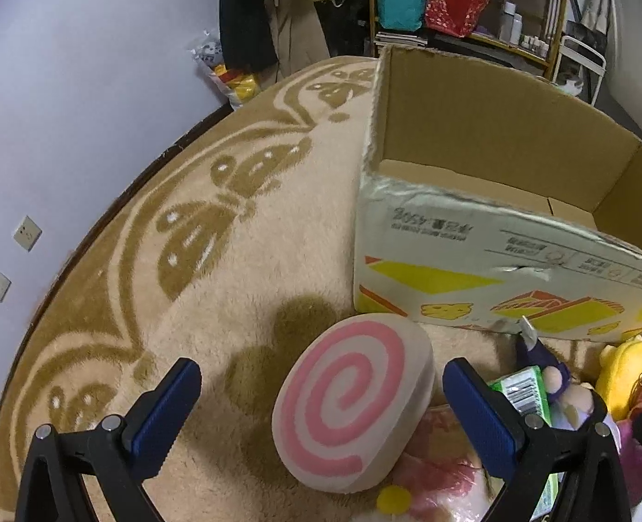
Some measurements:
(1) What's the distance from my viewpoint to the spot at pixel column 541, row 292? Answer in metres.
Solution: Somewhere near 0.101 metres.
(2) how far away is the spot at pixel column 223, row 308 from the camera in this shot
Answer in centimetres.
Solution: 18.0 centimetres or so.
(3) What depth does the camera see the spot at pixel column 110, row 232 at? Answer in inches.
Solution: Looks like 9.8 inches.
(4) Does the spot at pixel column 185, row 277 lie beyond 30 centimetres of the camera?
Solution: No.
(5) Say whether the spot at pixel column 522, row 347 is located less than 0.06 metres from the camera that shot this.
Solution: No.
